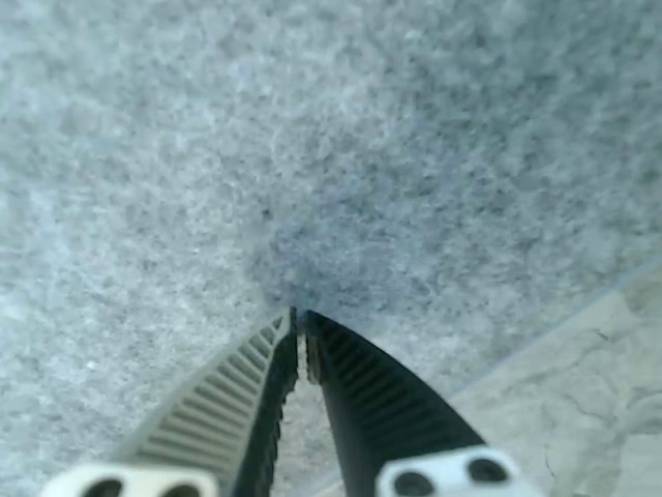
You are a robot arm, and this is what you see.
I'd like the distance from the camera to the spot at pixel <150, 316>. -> about 114 millimetres
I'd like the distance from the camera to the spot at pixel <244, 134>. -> about 90 millimetres
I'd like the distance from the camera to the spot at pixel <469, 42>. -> about 83 millimetres
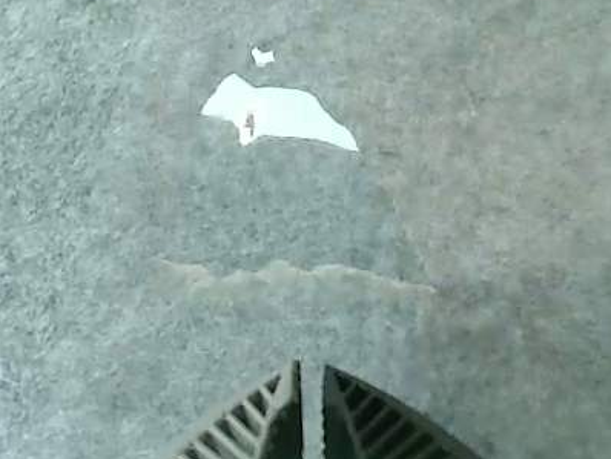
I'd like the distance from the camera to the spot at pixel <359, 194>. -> about 182 millimetres
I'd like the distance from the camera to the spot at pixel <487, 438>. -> about 154 millimetres
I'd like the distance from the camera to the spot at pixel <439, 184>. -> about 175 millimetres
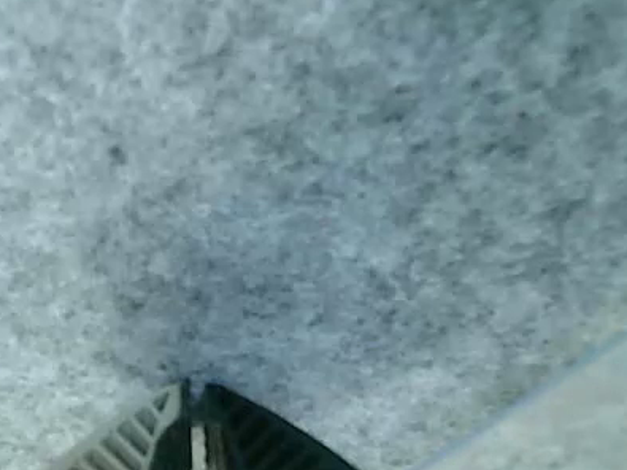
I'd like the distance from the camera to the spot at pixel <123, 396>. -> about 110 millimetres
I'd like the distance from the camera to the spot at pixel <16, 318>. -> about 98 millimetres
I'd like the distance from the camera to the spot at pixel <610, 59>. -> about 91 millimetres
